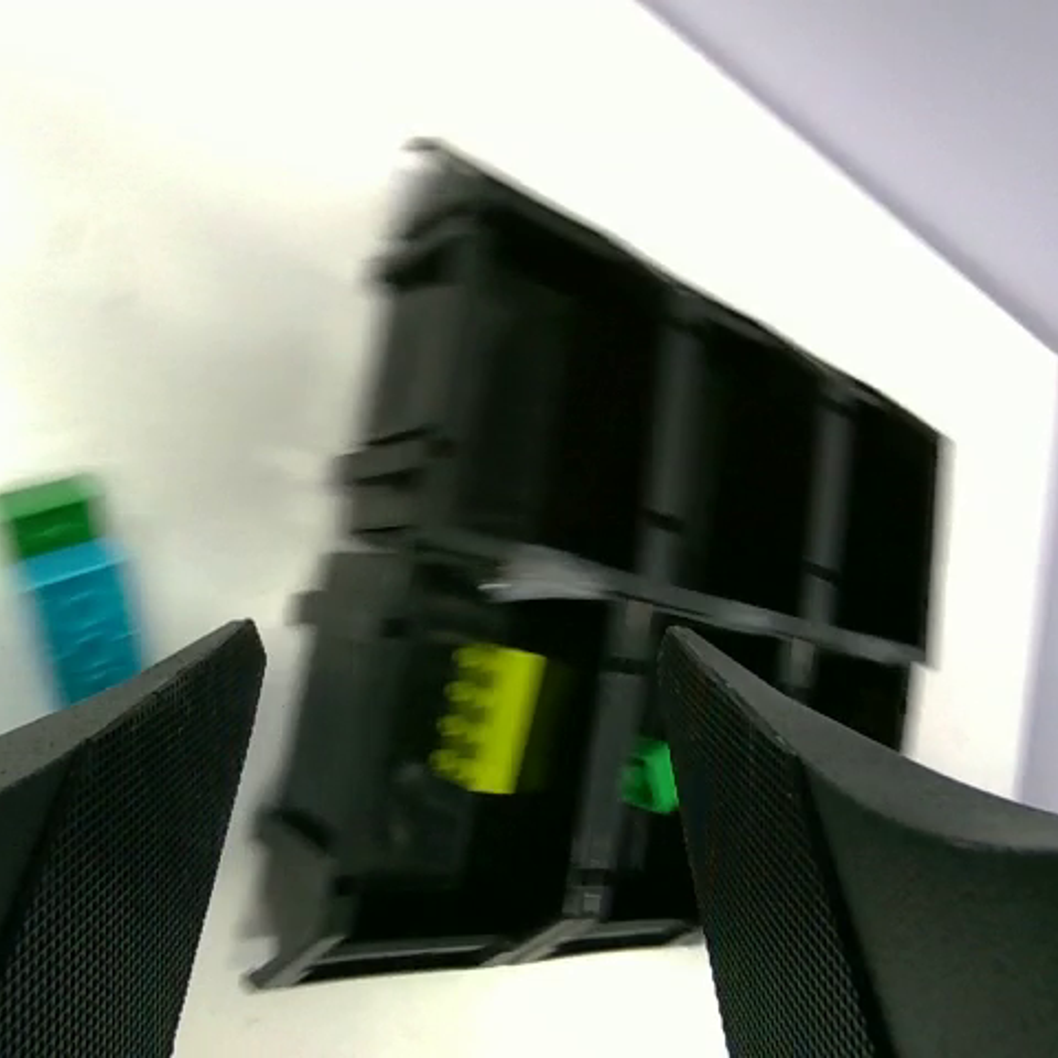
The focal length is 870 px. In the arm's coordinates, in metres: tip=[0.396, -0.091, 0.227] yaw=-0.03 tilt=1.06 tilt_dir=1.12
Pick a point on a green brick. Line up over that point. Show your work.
Green brick: pixel (49, 516)
Spot straight below the gripper: (139, 595)
Offset right in the image ≈ -0.037 m
Offset up in the image ≈ 0.028 m
Image right, in the arm's axes = (cos(yaw), sin(yaw)) = (cos(-0.03), sin(-0.03)) = (1.000, -0.030)
Image up, in the arm's axes = (-sin(yaw), cos(yaw)) = (0.030, 1.000)
Move = offset right × image right + offset up × image up = -0.037 × (1.000, -0.030) + 0.028 × (0.030, 1.000) = (-0.036, 0.029) m
New position = tip + move = (0.396, -0.091) + (-0.036, 0.029) = (0.360, -0.062) m
Length of the move = √((-0.036)² + 0.029²) = 0.046 m
Lined up before the move (within 0.02 m)? 0.046 ≥ 0.02, so no
